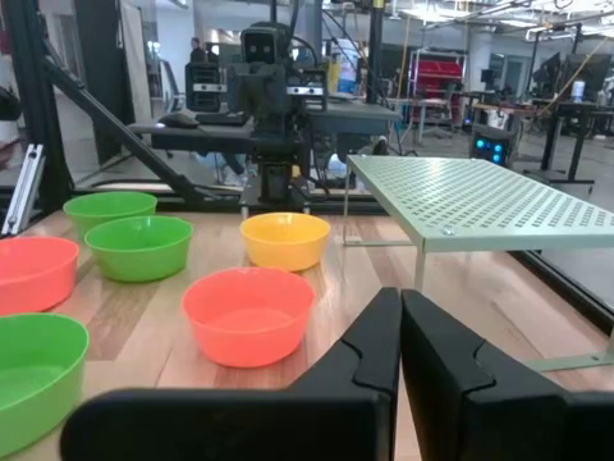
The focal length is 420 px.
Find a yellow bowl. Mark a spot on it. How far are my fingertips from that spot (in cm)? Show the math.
Where the fingertips would meet: at (400, 305), depth ~ 10.9 cm
Yellow bowl: at (283, 254), depth ~ 51.5 cm
Ahead = object depth - fingertip depth = 51.5 - 10.9 = 40.6 cm
Right of the fingertips ~ -10.5 cm
Down from the fingertips ~ 0.5 cm
Total distance = sqrt(ahead**2 + right**2 + down**2) = sqrt(40.6**2 + (-10.5)**2 + 0.5**2) = 41.9 cm
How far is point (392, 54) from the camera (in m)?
4.300
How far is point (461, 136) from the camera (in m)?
4.404
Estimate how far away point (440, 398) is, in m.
0.071
